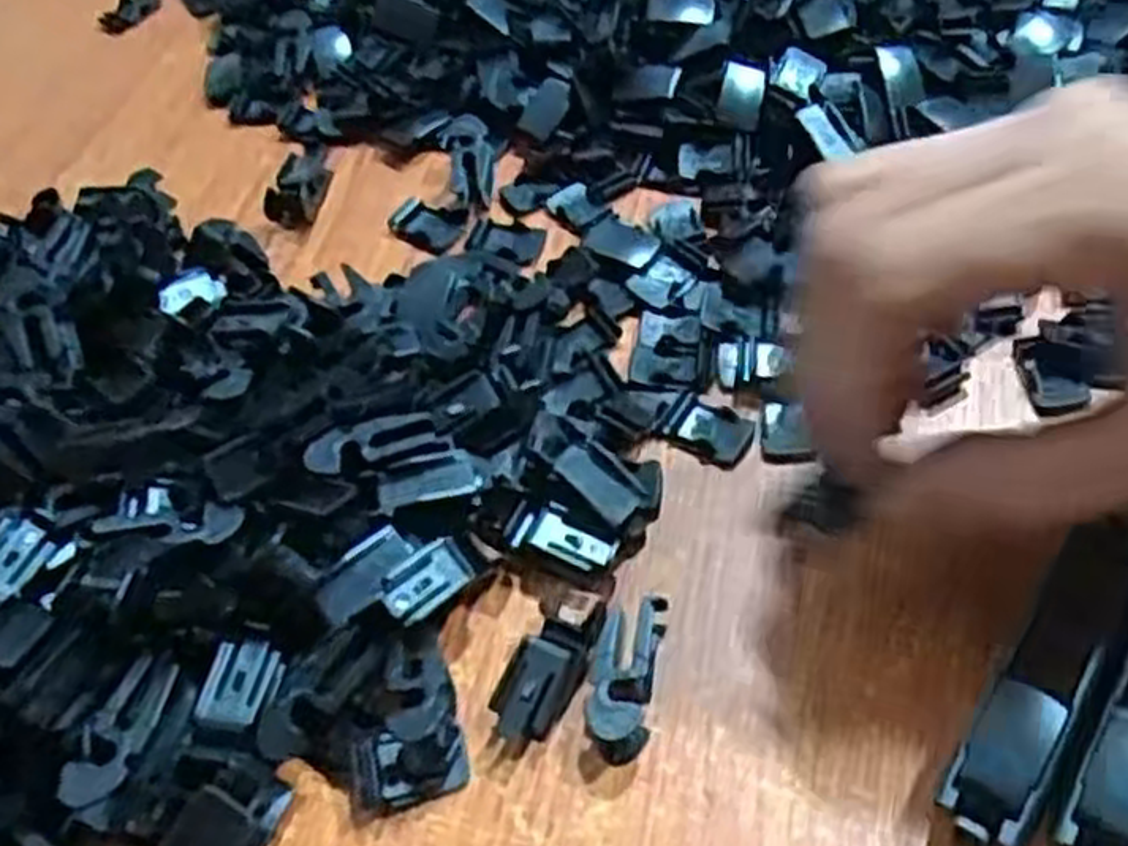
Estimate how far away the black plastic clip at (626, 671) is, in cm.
21.5
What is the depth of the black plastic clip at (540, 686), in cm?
21.8
